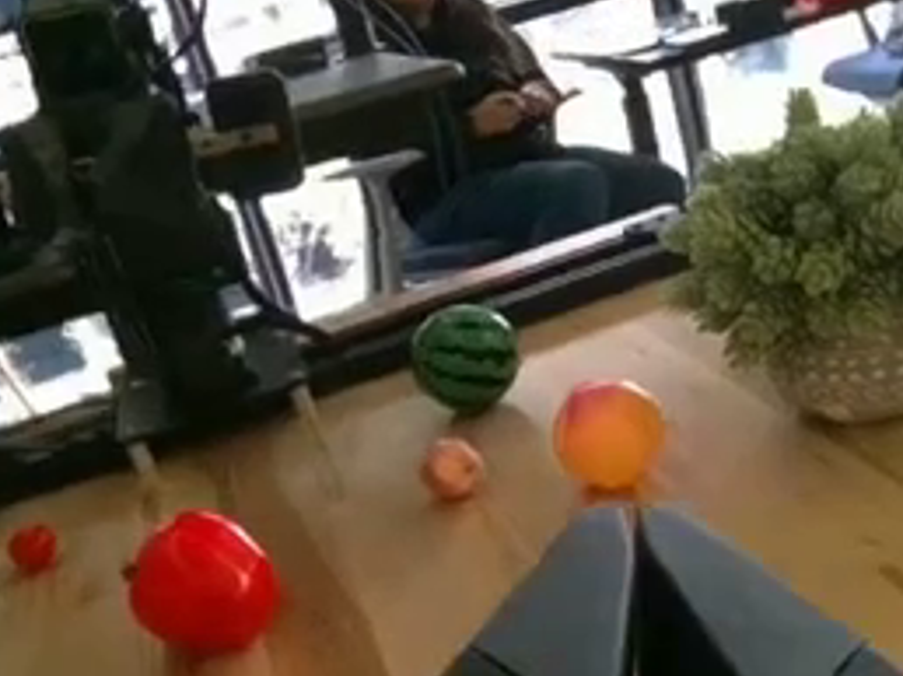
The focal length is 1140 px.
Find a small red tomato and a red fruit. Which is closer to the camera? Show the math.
Small red tomato: at (33, 548), depth ~ 61.1 cm
Red fruit: at (204, 579), depth ~ 46.5 cm
Compare the depths: 46.5 < 61.1
Closer: red fruit
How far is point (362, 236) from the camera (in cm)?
271.3
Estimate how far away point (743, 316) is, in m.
0.493
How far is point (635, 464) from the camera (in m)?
0.527
